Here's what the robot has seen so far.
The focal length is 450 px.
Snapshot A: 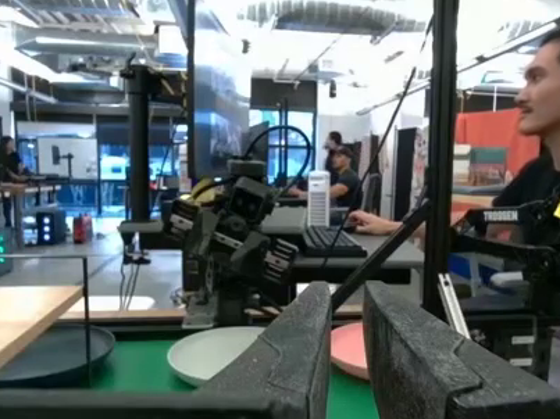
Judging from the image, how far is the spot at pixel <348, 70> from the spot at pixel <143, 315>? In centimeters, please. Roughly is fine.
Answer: 468
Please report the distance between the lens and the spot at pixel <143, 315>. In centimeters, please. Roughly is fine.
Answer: 82
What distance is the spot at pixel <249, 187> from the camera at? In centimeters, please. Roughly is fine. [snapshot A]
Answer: 63
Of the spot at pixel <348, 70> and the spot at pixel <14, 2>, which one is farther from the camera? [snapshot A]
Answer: spot at pixel <348, 70>
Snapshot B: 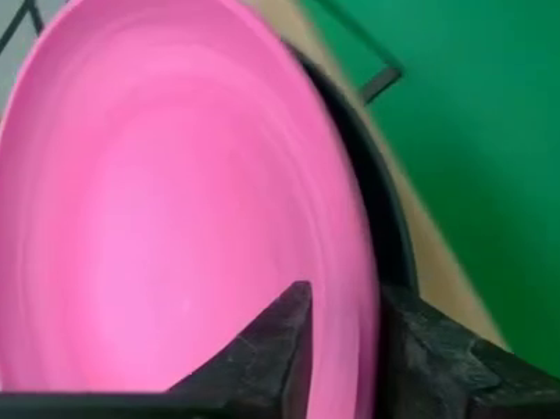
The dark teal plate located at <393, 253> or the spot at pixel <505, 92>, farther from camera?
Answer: spot at pixel <505, 92>
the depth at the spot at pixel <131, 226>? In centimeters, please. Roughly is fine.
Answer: 19
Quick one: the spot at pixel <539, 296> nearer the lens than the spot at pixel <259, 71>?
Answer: Nope.
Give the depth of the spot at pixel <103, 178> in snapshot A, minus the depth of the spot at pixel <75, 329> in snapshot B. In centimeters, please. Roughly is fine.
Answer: 491
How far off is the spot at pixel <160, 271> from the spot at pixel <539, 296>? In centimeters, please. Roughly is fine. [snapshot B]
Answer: 19
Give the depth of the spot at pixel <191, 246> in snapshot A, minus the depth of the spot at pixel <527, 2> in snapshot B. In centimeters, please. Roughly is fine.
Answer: 38
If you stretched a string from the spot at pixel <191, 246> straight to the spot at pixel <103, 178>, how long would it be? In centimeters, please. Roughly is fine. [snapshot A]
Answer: 487
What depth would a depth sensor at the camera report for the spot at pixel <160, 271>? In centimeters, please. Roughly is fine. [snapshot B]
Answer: 18
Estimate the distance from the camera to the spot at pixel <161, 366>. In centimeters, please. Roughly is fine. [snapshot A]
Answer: 62
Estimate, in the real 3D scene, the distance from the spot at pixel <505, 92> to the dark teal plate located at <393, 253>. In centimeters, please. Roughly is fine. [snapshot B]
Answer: 18
